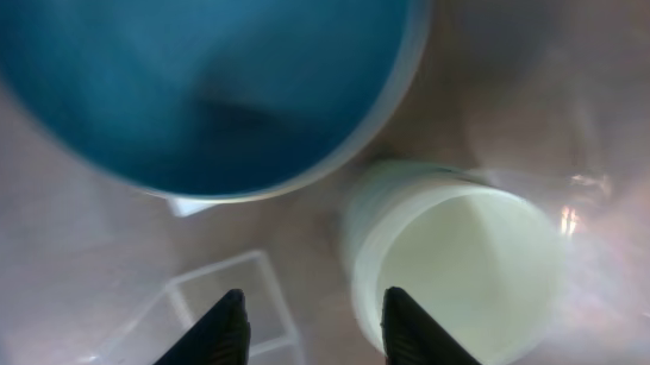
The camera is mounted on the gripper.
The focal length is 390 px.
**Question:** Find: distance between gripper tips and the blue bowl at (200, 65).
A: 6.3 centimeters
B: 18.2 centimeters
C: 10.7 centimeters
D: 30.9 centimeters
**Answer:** B

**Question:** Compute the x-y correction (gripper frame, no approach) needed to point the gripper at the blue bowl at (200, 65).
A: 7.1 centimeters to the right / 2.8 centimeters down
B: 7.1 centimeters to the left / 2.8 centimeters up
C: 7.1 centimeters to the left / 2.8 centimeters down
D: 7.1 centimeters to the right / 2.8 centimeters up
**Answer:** B

